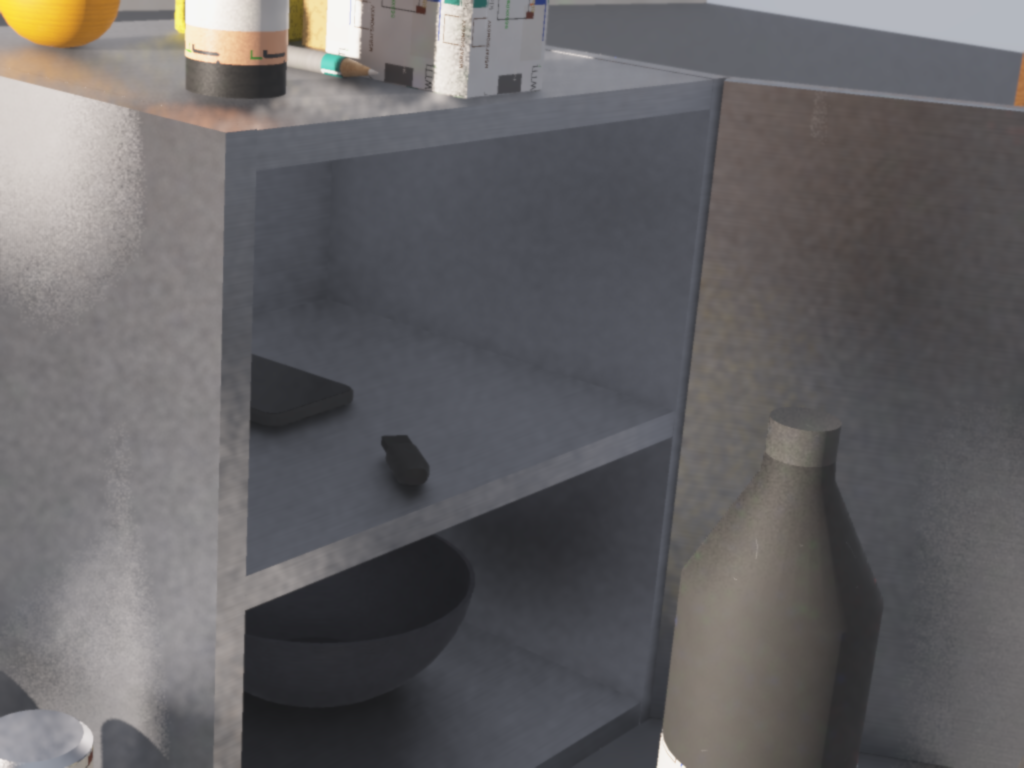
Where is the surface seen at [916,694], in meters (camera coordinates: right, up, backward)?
(0.252, -0.193, -0.999)

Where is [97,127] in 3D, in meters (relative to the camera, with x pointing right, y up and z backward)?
(-0.177, 0.109, -0.685)

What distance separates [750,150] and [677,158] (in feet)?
0.138

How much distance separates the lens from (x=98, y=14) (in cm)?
80.8

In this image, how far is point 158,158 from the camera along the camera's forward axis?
0.664 meters

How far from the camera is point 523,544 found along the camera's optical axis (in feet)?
3.503

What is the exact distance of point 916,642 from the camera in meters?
0.989

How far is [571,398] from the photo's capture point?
3.197 ft

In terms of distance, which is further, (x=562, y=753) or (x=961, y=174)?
(x=562, y=753)

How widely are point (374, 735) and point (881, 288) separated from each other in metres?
0.401

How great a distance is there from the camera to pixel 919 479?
0.957 meters

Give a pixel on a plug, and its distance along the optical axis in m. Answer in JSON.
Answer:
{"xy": [405, 460], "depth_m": 0.821}

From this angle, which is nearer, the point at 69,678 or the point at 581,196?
the point at 69,678

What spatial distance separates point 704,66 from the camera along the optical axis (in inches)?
170.92

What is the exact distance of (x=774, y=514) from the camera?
670 mm

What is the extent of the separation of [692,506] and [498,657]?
0.180m

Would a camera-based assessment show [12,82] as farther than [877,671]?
No

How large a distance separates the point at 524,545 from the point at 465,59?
404mm
